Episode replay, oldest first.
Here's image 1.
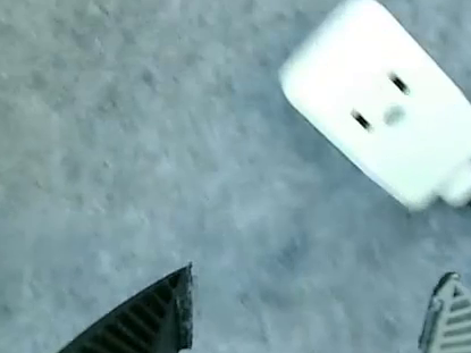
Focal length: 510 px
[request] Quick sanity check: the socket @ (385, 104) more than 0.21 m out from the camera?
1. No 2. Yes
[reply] 1.
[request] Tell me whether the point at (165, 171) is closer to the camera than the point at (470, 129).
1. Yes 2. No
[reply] 2.
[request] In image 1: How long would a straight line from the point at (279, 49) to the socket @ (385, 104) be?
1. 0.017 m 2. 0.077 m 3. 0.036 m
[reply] 3.
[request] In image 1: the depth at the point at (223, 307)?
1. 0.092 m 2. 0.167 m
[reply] 2.
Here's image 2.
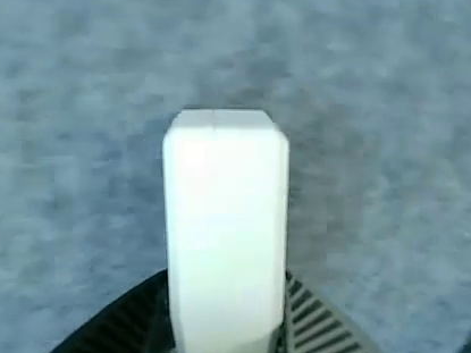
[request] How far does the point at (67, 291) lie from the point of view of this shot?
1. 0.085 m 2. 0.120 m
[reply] 2.
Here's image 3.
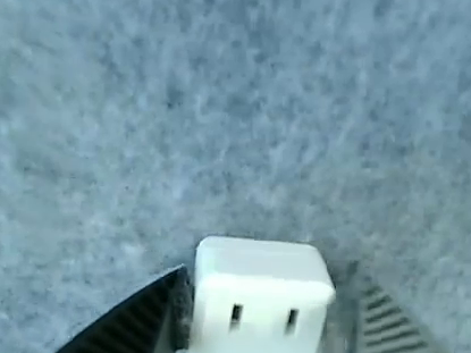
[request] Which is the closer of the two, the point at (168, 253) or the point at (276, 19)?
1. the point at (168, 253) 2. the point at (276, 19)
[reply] 2.
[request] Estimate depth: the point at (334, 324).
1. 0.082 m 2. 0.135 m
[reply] 2.
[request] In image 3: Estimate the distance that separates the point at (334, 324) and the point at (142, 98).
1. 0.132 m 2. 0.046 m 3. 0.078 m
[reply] 3.
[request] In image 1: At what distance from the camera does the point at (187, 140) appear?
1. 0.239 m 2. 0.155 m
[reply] 2.
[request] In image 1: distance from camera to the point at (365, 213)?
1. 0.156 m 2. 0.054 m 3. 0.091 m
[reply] 1.
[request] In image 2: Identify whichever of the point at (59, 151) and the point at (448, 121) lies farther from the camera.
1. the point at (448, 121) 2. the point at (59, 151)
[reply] 1.
